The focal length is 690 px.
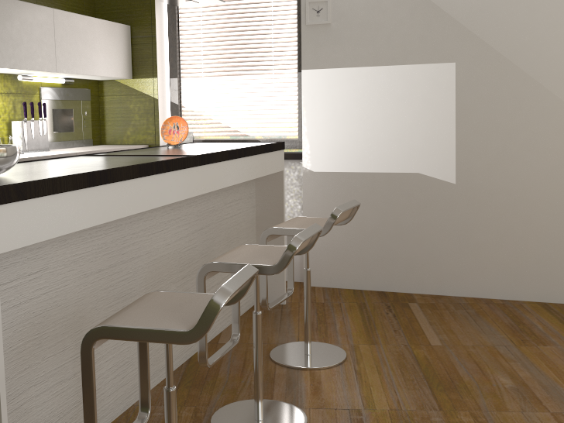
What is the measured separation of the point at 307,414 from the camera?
308 centimetres

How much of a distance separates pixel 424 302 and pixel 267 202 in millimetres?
1297

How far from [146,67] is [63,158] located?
2.48 meters

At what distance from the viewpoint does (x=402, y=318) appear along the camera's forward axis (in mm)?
4496

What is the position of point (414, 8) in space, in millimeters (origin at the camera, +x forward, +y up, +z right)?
(4810, 1413, 924)

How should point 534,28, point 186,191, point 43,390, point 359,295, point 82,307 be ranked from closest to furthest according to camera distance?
point 43,390 → point 82,307 → point 186,191 → point 534,28 → point 359,295

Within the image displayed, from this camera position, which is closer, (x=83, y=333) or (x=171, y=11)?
(x=83, y=333)

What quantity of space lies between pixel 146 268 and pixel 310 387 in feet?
3.22

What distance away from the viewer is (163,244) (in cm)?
343

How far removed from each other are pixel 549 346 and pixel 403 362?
891 mm

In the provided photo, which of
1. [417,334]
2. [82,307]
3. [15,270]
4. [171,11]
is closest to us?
[15,270]

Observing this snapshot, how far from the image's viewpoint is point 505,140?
15.6 feet

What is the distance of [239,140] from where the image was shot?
18.4 ft

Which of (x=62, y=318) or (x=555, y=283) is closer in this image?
(x=62, y=318)

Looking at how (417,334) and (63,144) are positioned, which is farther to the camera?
(63,144)

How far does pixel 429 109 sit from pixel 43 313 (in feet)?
10.6

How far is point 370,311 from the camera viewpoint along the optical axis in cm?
465

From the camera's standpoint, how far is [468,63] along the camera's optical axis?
4.76m

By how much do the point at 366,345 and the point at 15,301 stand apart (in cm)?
220

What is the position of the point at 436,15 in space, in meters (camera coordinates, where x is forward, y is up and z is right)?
(4.77, 1.36, 1.06)

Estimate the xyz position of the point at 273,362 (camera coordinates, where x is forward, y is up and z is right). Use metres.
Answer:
(3.70, -0.81, -0.05)

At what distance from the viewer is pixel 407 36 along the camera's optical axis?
15.9ft

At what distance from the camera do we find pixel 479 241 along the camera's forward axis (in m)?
4.91
